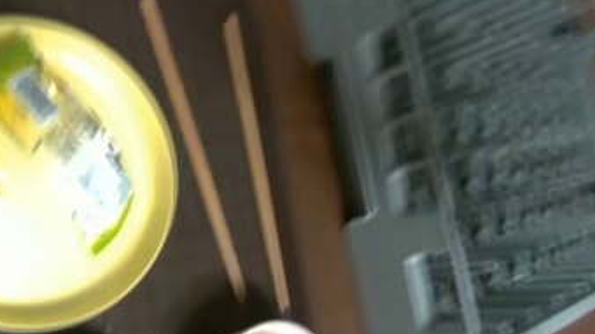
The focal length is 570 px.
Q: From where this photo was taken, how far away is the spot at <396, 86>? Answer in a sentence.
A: Measured from the camera, the spot at <396, 86> is 47.9 cm away.
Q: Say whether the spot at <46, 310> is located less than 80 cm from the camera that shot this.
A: yes
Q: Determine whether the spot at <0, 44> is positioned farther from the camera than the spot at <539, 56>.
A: no
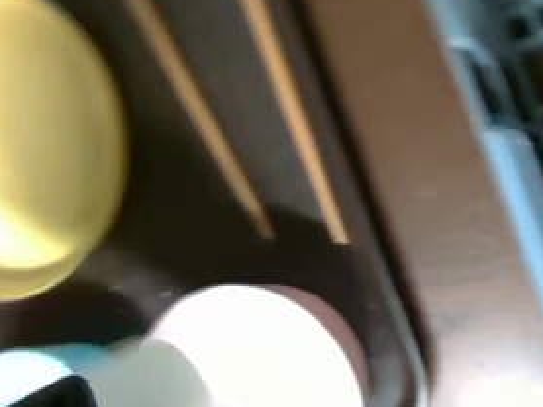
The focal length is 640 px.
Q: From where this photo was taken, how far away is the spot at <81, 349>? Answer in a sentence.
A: Measured from the camera, the spot at <81, 349> is 39.7 cm away.
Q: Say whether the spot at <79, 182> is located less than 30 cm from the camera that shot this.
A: no
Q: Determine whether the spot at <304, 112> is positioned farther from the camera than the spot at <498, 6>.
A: yes
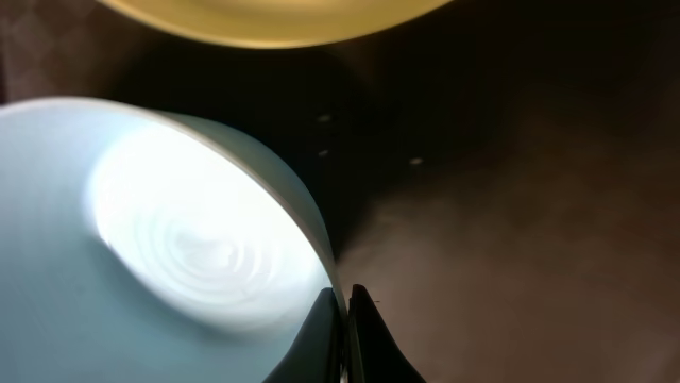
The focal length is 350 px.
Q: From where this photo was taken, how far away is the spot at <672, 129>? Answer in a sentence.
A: Measured from the camera, the spot at <672, 129> is 10.3 cm away.
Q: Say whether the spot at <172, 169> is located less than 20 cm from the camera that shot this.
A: yes
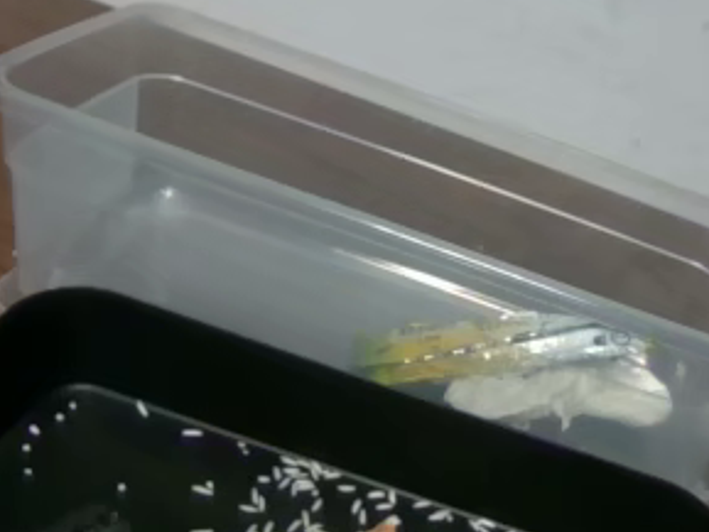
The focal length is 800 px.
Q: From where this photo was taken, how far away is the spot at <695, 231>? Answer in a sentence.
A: Measured from the camera, the spot at <695, 231> is 35.7 cm away.
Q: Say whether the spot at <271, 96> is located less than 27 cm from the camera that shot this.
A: no
